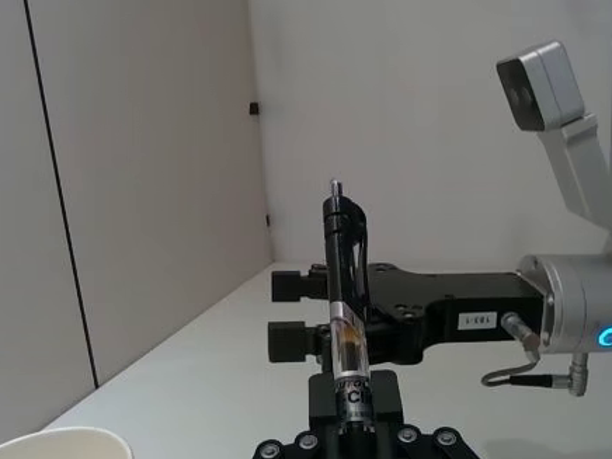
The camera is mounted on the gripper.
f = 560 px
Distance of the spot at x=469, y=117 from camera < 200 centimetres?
Yes
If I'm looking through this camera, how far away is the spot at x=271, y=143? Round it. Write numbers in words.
Eighty-eight centimetres
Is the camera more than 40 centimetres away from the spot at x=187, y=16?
Yes
